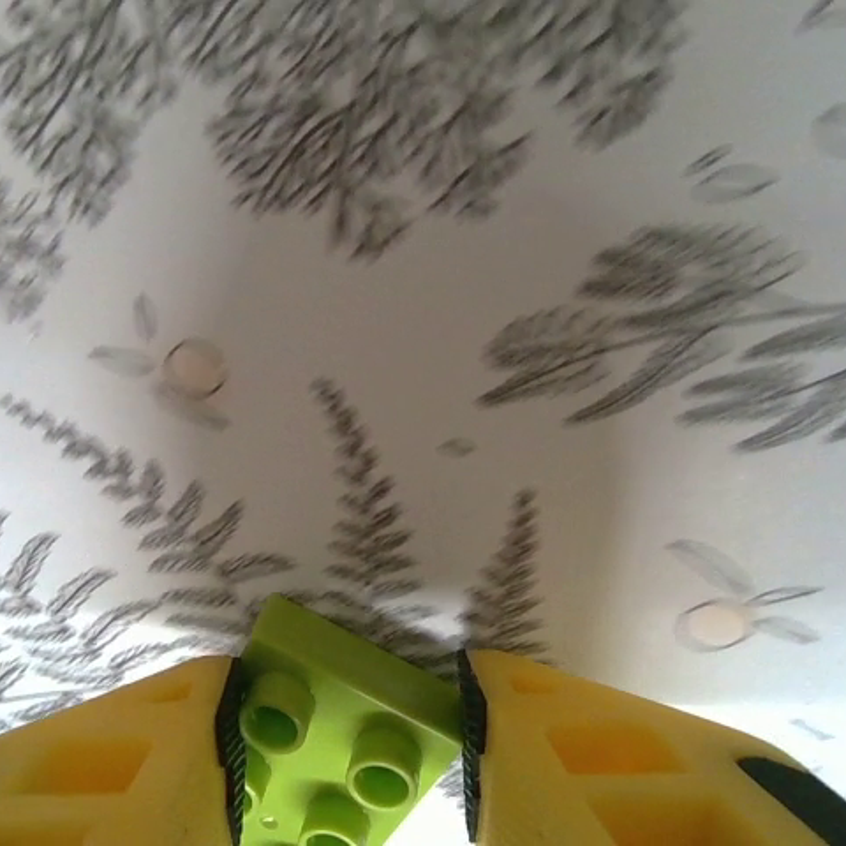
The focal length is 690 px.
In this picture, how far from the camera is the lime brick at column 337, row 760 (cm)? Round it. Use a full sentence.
The lime brick at column 337, row 760 has a depth from the camera of 10 centimetres.
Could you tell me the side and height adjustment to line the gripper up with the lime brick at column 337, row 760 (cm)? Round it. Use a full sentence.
To aim the arm at the lime brick at column 337, row 760, jog it 0 centimetres left and 1 centimetre down.
